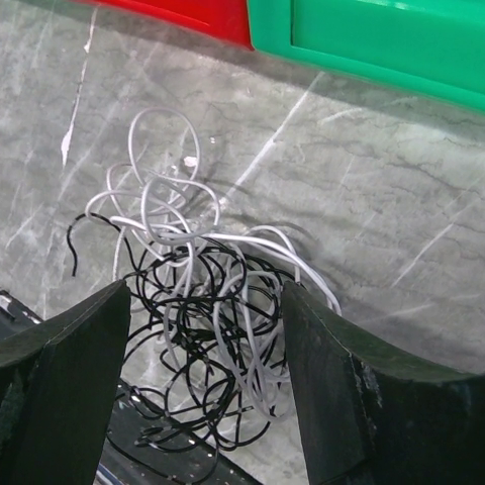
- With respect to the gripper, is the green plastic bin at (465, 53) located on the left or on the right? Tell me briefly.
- Relative to the gripper, the green plastic bin at (465, 53) is on the right.
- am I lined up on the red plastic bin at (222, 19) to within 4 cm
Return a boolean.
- False
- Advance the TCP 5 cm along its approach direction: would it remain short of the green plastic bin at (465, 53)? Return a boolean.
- False
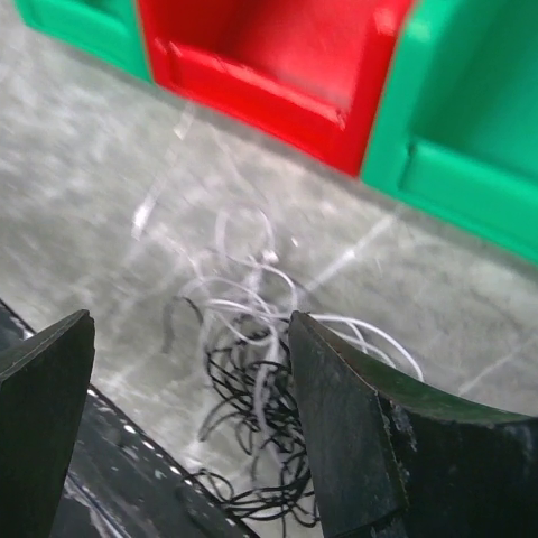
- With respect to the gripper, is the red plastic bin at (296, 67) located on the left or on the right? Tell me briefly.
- Relative to the gripper, the red plastic bin at (296, 67) is on the right.
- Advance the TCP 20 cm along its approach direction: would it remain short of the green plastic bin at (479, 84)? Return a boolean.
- False
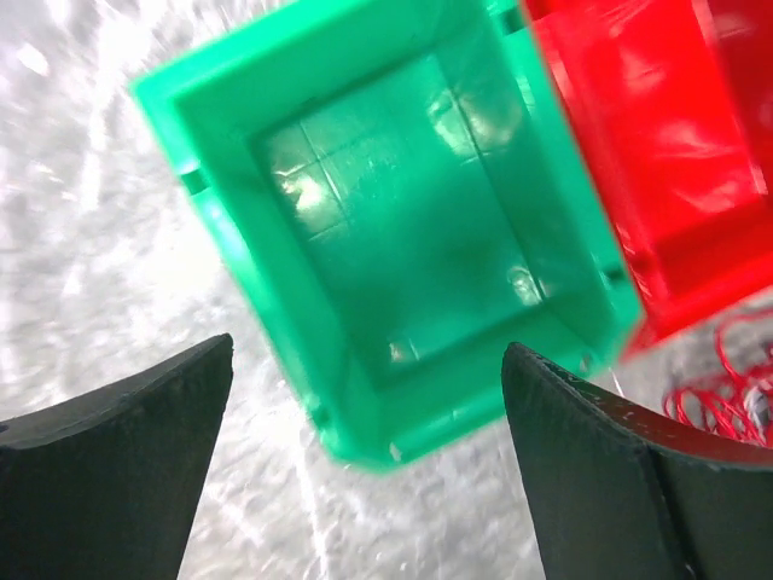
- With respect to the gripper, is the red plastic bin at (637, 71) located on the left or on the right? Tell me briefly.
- Relative to the gripper, the red plastic bin at (637, 71) is on the right.
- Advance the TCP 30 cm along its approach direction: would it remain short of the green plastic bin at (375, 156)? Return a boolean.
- False
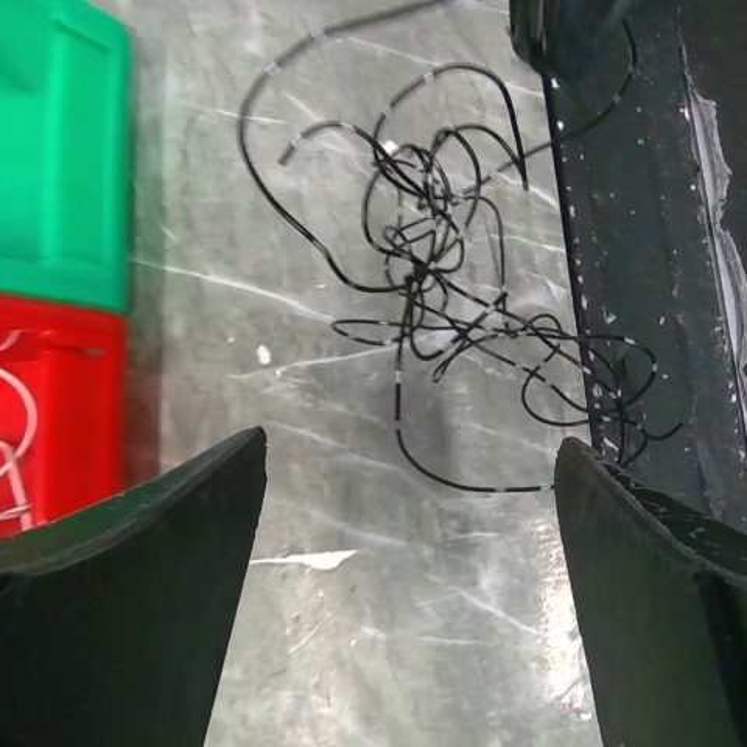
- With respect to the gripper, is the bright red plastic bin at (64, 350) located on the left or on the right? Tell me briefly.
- Relative to the gripper, the bright red plastic bin at (64, 350) is on the left.
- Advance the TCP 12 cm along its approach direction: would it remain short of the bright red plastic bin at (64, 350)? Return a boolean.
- False
